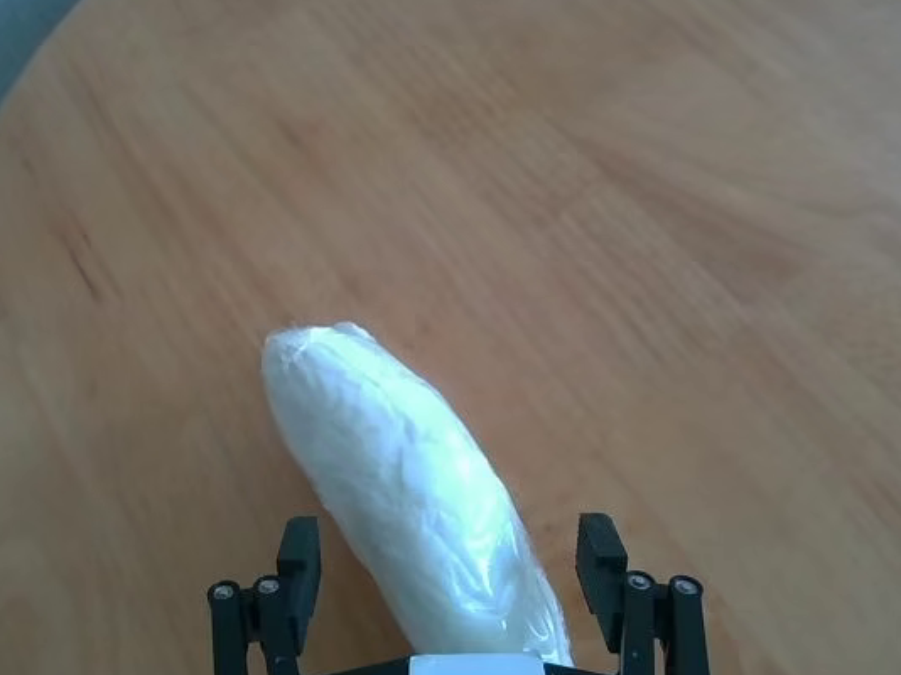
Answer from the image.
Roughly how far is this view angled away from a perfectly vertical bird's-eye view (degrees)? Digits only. 25
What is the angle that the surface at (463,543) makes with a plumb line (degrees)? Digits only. 73
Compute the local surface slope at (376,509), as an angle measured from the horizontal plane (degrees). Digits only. 36
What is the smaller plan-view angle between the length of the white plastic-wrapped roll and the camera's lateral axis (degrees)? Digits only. 55
